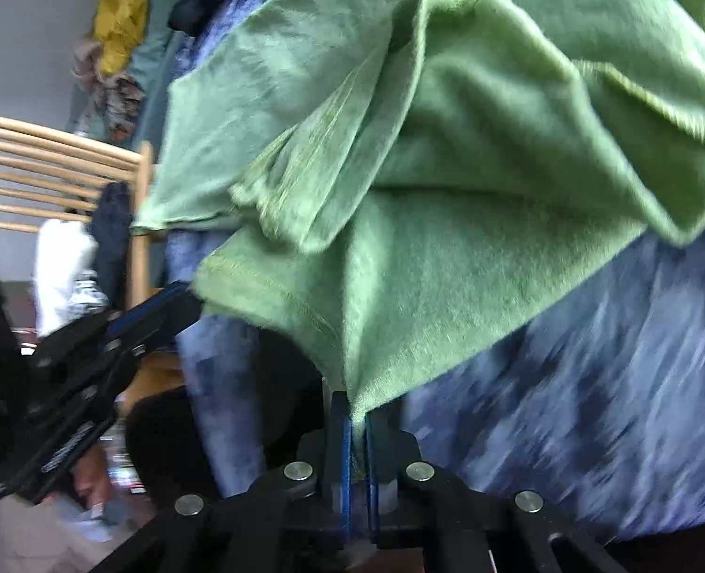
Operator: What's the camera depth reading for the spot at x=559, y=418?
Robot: approx. 3.7 inches
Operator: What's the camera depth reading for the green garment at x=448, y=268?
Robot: approx. 3.8 inches
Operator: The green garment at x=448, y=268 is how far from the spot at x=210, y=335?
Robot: approx. 10.0 inches
